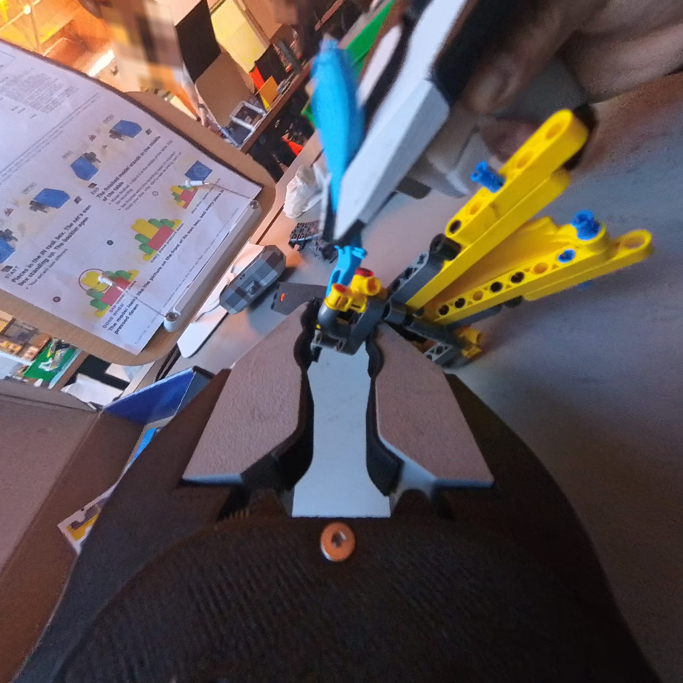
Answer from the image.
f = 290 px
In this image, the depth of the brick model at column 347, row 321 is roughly 4.9 inches.
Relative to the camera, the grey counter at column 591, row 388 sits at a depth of 4.8 inches.
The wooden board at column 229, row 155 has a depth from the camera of 16.5 inches.
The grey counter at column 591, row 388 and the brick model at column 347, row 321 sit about 4.3 inches from each other.
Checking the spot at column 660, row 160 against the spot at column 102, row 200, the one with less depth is the spot at column 660, row 160.
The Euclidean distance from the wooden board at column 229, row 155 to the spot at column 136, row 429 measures 16.2 inches.
